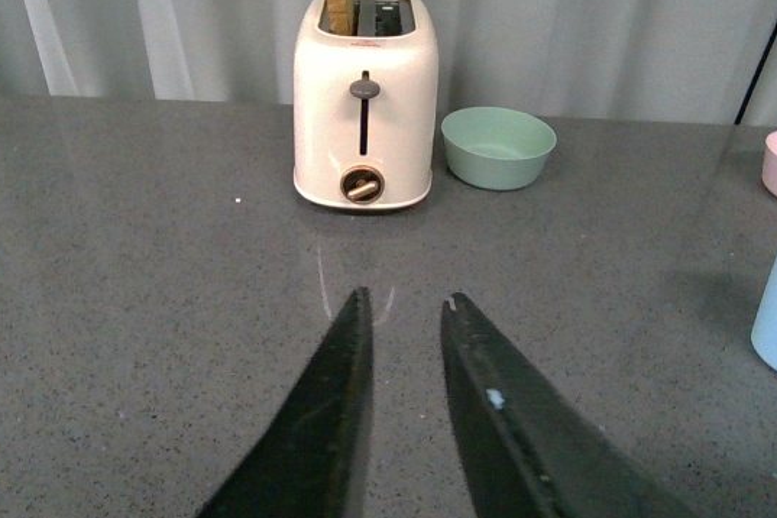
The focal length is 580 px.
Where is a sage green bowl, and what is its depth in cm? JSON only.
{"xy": [491, 159], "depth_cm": 56.4}
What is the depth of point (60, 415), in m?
0.362
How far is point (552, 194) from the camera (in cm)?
59.4
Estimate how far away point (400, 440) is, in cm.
35.0
